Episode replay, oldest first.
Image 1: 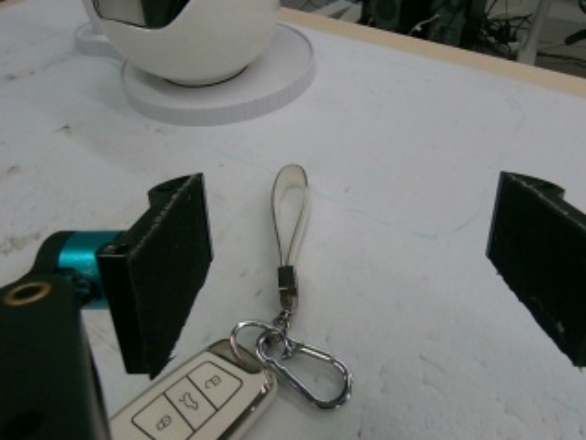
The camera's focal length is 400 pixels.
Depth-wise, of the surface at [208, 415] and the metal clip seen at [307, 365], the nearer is the surface at [208, 415].
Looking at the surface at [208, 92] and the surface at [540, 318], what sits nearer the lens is the surface at [540, 318].
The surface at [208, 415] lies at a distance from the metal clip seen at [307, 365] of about 4.7 centimeters.
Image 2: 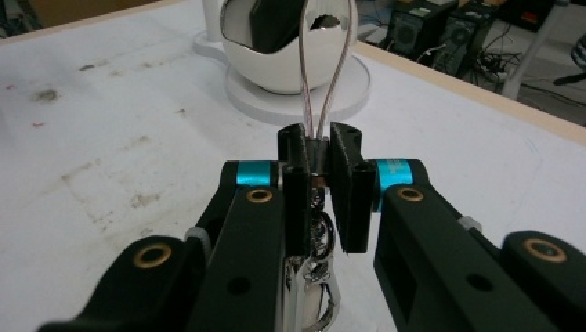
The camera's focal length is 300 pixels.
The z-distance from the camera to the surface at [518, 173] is 25.9 centimeters.
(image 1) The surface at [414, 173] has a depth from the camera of 25.3 centimeters.
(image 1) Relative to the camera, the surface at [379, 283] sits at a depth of 19.9 centimeters.
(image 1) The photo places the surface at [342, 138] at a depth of 28.3 centimeters.
